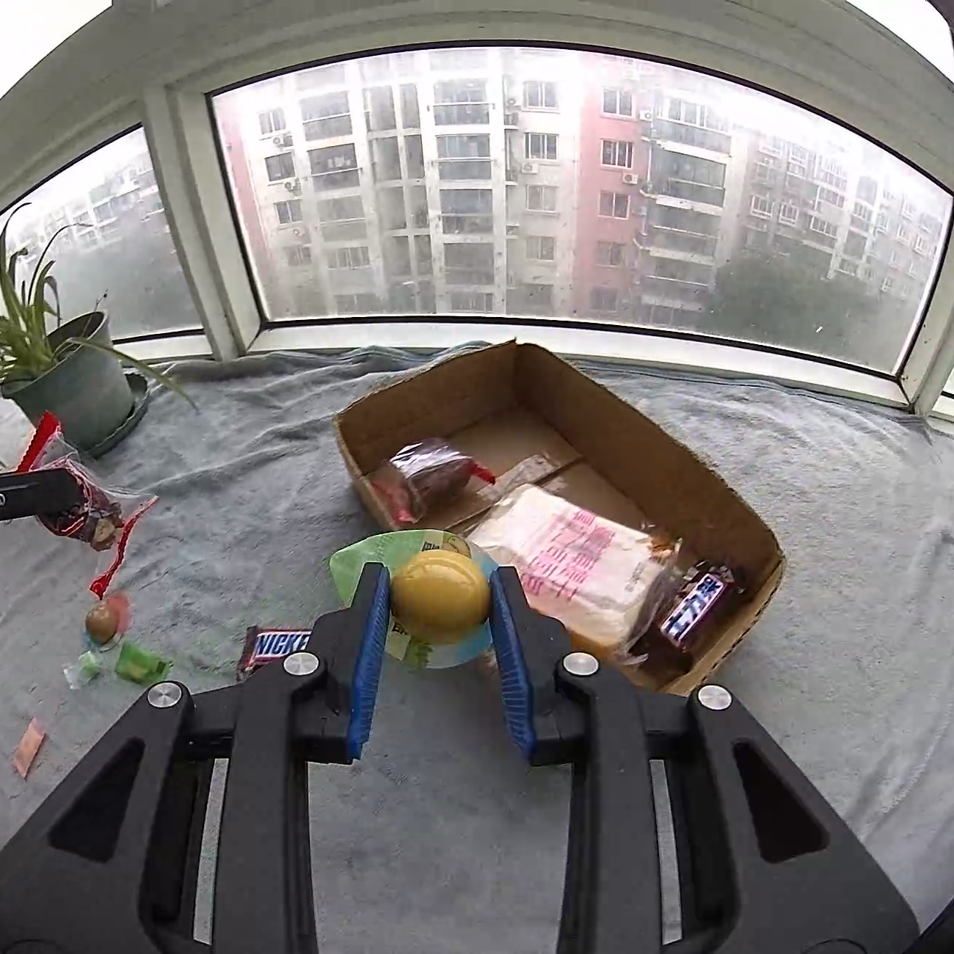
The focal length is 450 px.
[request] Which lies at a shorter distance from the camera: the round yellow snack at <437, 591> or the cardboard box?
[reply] the round yellow snack
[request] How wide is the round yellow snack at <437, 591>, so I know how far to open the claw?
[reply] 24 millimeters
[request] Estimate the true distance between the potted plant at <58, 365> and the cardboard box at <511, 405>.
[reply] 422 millimeters
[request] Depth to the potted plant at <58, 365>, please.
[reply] 307 millimeters
